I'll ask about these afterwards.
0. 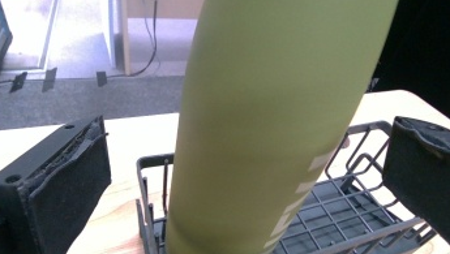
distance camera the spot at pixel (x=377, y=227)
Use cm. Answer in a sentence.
Relative to the camera, the spot at pixel (x=377, y=227) sits at a depth of 25.5 centimeters.

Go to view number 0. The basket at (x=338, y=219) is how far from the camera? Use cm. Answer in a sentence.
Relative to the camera, the basket at (x=338, y=219) sits at a depth of 25.4 centimeters.

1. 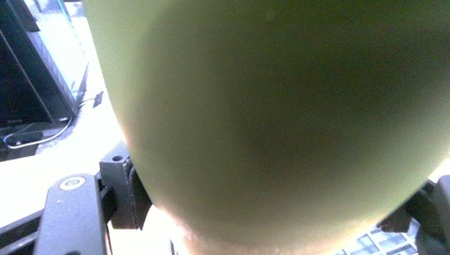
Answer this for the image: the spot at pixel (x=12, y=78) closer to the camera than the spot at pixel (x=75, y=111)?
Yes.

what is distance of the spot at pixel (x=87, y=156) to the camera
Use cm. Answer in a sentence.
The spot at pixel (x=87, y=156) has a depth from the camera of 33.4 centimeters.

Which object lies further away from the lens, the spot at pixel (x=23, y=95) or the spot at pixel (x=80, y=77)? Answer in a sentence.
Comparing the spot at pixel (x=80, y=77) and the spot at pixel (x=23, y=95), the more distant object is the spot at pixel (x=80, y=77).

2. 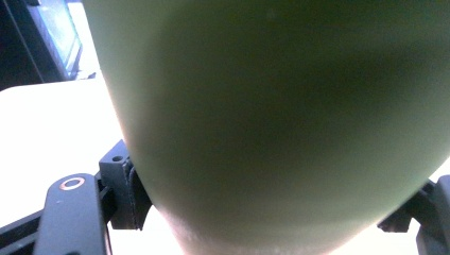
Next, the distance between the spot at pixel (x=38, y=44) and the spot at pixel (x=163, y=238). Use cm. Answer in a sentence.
The distance from the spot at pixel (x=38, y=44) to the spot at pixel (x=163, y=238) is 130.9 centimeters.

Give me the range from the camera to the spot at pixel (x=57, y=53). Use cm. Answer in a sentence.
The camera depth at the spot at pixel (x=57, y=53) is 124.8 centimeters.

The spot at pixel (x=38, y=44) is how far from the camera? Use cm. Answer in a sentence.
The spot at pixel (x=38, y=44) lies at roughly 110.4 centimeters from the camera.

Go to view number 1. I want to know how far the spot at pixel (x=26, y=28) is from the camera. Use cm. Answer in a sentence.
Looking through the camera, the spot at pixel (x=26, y=28) is about 94.9 centimeters away.

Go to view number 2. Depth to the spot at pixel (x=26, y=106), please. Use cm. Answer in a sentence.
Along the camera's viewing axis, the spot at pixel (x=26, y=106) is 36.6 centimeters out.

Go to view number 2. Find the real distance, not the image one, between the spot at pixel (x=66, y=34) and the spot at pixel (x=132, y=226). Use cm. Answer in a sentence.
Going straight from the spot at pixel (x=66, y=34) to the spot at pixel (x=132, y=226) covers 181.9 centimeters.

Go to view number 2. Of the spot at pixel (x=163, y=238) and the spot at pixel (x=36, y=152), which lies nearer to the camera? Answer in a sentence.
Depth-wise, of the spot at pixel (x=163, y=238) and the spot at pixel (x=36, y=152), the nearer is the spot at pixel (x=163, y=238).

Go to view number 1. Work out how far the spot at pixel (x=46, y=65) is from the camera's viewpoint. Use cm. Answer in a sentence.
The spot at pixel (x=46, y=65) has a depth from the camera of 105.7 centimeters.

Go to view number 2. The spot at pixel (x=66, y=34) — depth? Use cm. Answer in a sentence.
Along the camera's viewing axis, the spot at pixel (x=66, y=34) is 147.1 centimeters out.

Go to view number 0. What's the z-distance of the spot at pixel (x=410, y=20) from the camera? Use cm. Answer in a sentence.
The spot at pixel (x=410, y=20) is at a depth of 115.8 centimeters.

